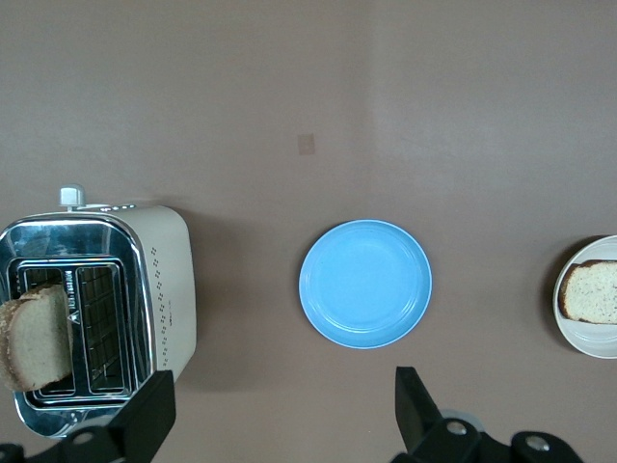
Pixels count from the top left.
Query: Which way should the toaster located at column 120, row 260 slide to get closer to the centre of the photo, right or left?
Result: right
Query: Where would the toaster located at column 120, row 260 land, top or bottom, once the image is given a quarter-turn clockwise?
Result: top
